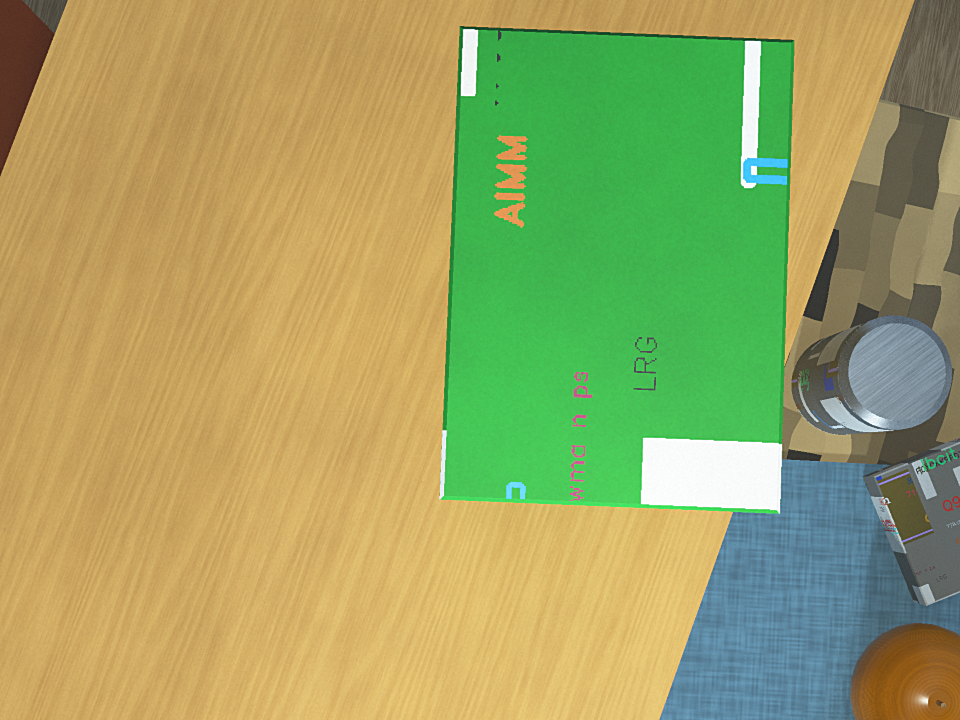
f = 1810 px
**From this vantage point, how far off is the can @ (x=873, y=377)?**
83.6 cm

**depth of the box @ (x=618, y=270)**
34.8 cm

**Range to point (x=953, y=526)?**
93.5 cm

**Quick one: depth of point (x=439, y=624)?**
50.7 cm

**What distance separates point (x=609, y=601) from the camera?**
50.8 cm

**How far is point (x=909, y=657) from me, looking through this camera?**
90.1 cm

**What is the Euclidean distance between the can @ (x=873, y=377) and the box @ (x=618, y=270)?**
51.3 cm

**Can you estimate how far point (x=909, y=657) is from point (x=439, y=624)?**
45.9 cm

